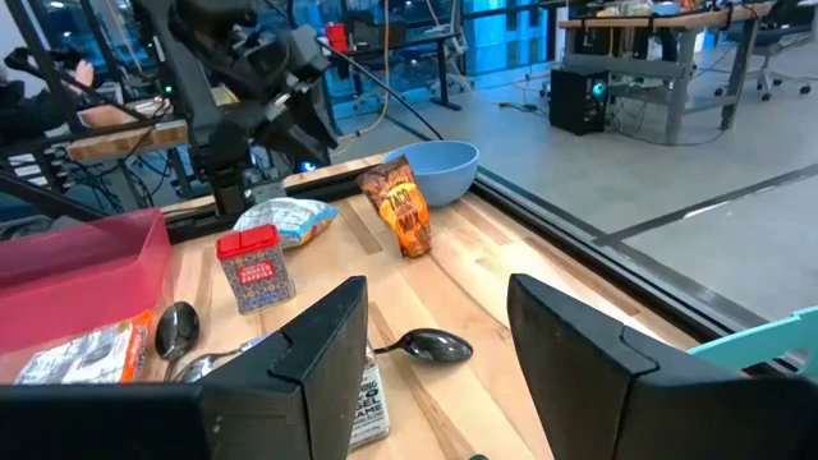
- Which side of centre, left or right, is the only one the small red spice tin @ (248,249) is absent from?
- right
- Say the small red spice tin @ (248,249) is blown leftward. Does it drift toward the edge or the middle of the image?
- the edge
